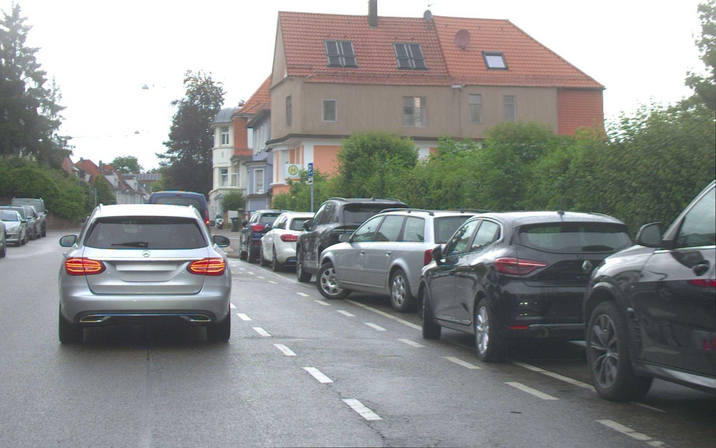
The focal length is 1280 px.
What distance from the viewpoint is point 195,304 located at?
12295mm

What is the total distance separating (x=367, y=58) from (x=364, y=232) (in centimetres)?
5247

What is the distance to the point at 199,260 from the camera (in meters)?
12.4

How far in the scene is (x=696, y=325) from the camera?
817cm

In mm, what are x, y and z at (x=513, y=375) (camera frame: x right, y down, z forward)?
(1327, 1296, 10728)

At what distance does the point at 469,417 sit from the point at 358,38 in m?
65.6

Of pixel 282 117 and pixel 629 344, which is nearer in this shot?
pixel 629 344

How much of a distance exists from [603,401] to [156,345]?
193 inches

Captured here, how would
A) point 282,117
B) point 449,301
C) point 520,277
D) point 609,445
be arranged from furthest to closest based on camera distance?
point 282,117
point 449,301
point 520,277
point 609,445

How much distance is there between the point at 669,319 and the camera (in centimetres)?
857

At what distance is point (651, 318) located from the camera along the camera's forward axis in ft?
29.1

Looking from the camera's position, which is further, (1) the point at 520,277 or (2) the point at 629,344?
(1) the point at 520,277

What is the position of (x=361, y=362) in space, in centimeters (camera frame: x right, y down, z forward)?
(5, 126, 1133)

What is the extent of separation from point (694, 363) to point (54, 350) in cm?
647

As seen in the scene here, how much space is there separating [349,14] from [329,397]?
66487mm

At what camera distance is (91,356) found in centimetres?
1183

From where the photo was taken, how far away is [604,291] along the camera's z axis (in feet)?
32.2

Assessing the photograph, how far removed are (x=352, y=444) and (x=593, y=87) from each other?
67.7 meters

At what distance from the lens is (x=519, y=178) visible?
24.8 meters

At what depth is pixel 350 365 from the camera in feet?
37.5

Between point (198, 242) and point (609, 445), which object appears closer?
point (609, 445)

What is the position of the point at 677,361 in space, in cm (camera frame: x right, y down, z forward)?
(218, 95, 864)

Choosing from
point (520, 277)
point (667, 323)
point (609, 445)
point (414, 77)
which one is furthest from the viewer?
point (414, 77)
